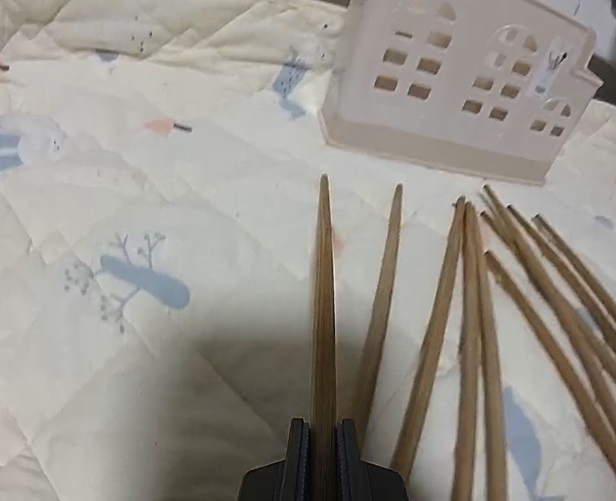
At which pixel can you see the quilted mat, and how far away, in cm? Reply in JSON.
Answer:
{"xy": [37, 262], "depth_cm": 17.6}

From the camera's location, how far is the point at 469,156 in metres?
0.296

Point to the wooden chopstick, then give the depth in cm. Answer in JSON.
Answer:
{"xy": [323, 319], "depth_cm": 17.7}

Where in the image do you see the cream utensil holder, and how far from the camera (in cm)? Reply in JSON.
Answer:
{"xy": [461, 92], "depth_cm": 26.2}

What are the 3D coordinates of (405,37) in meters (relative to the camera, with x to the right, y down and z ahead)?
(0.057, -0.131, 0.237)

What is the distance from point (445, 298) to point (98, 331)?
0.158 metres

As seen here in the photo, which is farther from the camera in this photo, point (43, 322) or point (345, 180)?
point (345, 180)

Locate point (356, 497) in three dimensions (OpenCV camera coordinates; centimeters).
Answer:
(1.0, 5.1, 8.0)

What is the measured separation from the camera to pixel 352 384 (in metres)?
0.164

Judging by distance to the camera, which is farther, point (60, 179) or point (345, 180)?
point (345, 180)

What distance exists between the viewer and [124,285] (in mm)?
177

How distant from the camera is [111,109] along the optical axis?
273 mm

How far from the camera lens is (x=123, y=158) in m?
0.240

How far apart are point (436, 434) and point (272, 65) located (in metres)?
0.292

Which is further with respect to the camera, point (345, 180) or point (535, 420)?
point (345, 180)

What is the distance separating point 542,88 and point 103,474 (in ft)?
1.083

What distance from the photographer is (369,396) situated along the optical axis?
0.530ft

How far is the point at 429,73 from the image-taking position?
253mm

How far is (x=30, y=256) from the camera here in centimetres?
17.7

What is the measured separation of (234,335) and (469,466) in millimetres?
107
